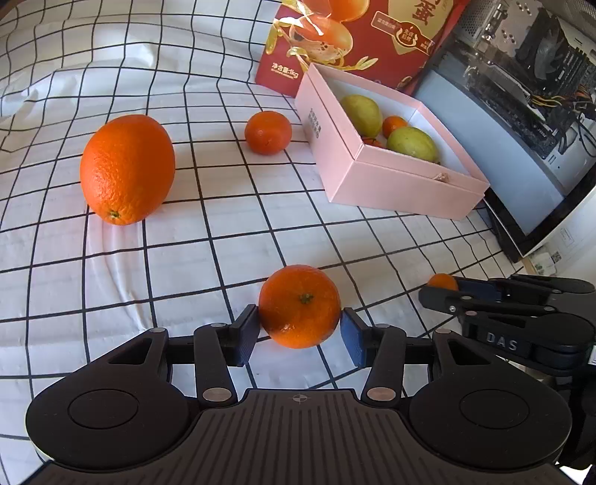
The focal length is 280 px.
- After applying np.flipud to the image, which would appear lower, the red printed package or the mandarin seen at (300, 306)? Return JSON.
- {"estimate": "the red printed package"}
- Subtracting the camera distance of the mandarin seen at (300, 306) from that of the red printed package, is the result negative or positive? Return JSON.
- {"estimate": "positive"}
